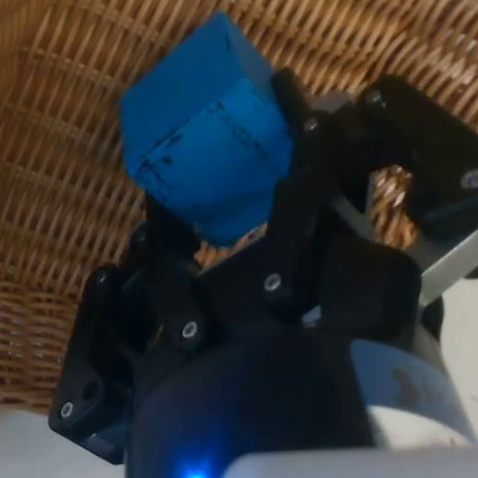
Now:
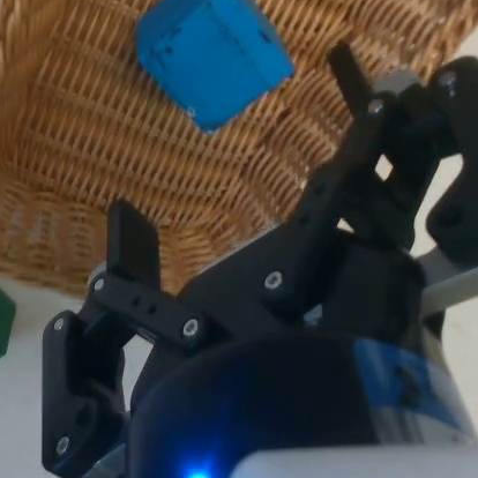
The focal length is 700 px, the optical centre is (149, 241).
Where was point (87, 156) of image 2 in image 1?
[52, 241]
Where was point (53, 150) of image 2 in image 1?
[11, 235]
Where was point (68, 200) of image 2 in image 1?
[33, 289]
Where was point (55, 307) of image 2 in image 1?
hidden
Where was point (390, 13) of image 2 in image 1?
[427, 77]
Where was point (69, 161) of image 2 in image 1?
[32, 246]
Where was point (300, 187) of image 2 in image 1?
hidden
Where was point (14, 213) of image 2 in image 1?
out of view
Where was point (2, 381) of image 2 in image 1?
out of view
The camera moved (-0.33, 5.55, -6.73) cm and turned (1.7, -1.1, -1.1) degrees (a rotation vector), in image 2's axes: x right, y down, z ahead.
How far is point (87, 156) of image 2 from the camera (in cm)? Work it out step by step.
In image 1: (52, 241)
Lens distortion: small
Corrected for the turn = (52, 241) rotated by (-1.7, 1.1, 1.1) degrees = (65, 260)
Parallax in y = 260 - 156 = 104 px
Pixels from centre = 260 - 241 = 19 px
Depth = (focal length × move down - pixels from centre × move ahead) / parallax = (700 × 5.55 - 19 × (-6.73)) / 104 = (3885 - (-127.87)) / 104 = 4012.87 / 104 = 38.6 cm
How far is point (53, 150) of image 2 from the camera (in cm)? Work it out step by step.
In image 1: (11, 235)
Lens distortion: small
Corrected for the turn = (11, 235) rotated by (-1.7, 1.1, 1.1) degrees = (25, 253)
Parallax in y = 253 - 150 = 103 px
Pixels from centre = 253 - 241 = 12 px
Depth = (focal length × move down - pixels from centre × move ahead) / parallax = (700 × 5.55 - 12 × (-6.73)) / 103 = (3885 - (-80.76)) / 103 = 3965.76 / 103 = 38.5 cm
